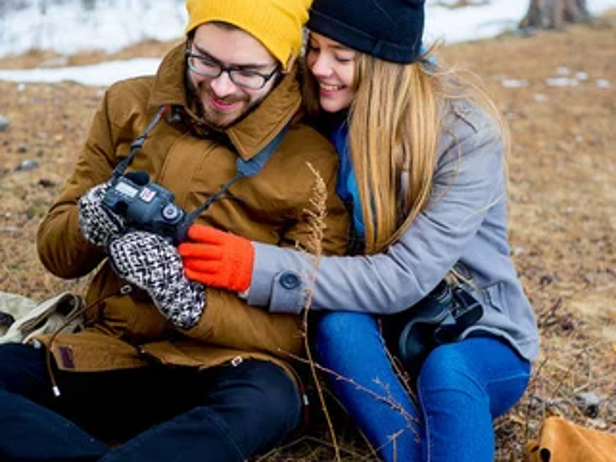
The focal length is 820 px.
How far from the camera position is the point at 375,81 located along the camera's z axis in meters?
2.58

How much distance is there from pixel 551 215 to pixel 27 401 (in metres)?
3.88

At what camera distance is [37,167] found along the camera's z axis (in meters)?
5.04

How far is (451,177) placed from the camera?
2.60 m

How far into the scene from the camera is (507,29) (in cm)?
1213

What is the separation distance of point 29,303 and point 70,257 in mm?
365

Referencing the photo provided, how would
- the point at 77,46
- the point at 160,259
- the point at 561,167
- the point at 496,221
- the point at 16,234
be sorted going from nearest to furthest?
the point at 160,259
the point at 496,221
the point at 16,234
the point at 561,167
the point at 77,46

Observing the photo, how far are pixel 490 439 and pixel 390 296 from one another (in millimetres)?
508

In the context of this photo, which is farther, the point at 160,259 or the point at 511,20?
the point at 511,20

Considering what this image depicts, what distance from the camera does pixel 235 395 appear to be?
2285 mm

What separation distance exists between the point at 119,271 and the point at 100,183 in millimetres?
504

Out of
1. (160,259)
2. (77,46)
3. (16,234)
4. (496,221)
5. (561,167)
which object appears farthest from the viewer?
(77,46)

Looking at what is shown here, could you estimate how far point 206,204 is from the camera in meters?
2.53

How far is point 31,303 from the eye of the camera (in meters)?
2.89

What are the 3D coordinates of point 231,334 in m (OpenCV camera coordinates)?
(-0.23, 0.31, 2.43)

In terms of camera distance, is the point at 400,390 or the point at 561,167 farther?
the point at 561,167

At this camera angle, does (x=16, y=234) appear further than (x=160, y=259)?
Yes

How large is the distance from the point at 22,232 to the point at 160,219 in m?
2.04

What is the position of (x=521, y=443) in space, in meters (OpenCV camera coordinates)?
(0.74, 0.74, 2.87)

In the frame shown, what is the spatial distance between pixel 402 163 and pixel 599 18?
10703 millimetres

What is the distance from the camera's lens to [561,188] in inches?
229

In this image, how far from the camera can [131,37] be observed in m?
13.7

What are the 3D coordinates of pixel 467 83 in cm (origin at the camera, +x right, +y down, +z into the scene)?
(54, -50, 280)
